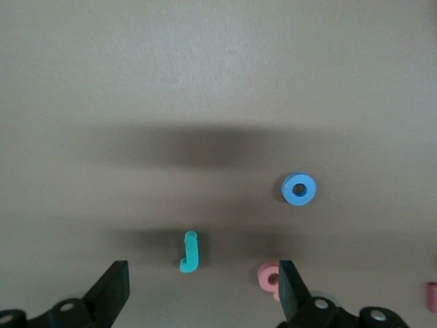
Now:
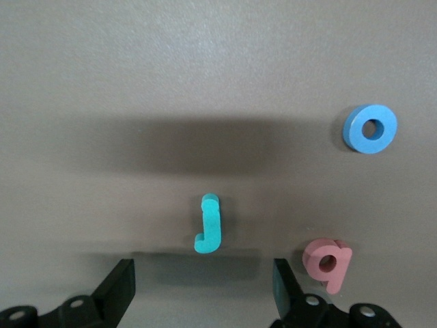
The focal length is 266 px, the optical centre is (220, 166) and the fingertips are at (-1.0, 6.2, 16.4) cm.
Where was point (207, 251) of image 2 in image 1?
[189, 270]
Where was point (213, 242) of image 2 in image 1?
[193, 264]
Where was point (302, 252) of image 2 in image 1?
[257, 271]
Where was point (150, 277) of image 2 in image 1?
[141, 289]
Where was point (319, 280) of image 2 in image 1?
[268, 290]
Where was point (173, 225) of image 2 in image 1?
[165, 252]
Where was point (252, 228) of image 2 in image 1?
[221, 254]
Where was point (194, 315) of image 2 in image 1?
[179, 317]
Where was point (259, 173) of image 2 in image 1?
[225, 217]
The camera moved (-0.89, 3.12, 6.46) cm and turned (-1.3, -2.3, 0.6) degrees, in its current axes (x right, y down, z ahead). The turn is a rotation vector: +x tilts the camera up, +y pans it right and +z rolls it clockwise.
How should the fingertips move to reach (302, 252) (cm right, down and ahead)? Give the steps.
In image 1: (257, 271)
Lens distortion: small
Corrected for the turn = (257, 271) rotated by (1.3, 2.3, -0.6) degrees = (269, 264)
Parallax in x = 269 - 302 = -33 px
Pixels from centre = 269 - 220 = 49 px
Depth = (focal length · move right - pixels from centre · move ahead) / parallax = (266 · (-0.89) - 49 · 6.46) / (-33) = (-236.74 - 316.54) / (-33) = -553.28 / (-33) = 16.8 cm
Right of the camera = (x - centre x) · depth / focal length = (302 - 220) · 16.8 / 266 = 5.2 cm
Down from the camera = (y - centre y) · depth / focal length = (252 - 166) · 16.8 / 266 = 5.4 cm
Offset = (right, down, depth) - fingertips = (5.2, 5.4, 16.8) - (-1.0, 6.2, 16.4) = (6.2, -0.8, 0.4) cm
Would closing now pinch that exact spot? no
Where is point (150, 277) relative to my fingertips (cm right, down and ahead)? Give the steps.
In image 1: (141, 289)
Lens distortion: small
Corrected for the turn = (141, 289) rotated by (1.3, 2.3, -0.6) degrees = (154, 281)
Parallax in x = 154 - 150 = 4 px, too small to triangulate
Estimated depth ≈ 16.0 cm
Right of the camera = (x - centre x) · depth / focal length = (150 - 220) · 16.0 / 266 = -4.2 cm
Down from the camera = (y - centre y) · depth / focal length = (277 - 166) · 16.0 / 266 = 6.7 cm
Offset = (right, down, depth) - fingertips = (-4.2, 6.7, 16.0) - (-1.0, 6.2, 16.4) = (-3.2, 0.5, -0.4) cm
Would closing now pinch that exact spot? maybe
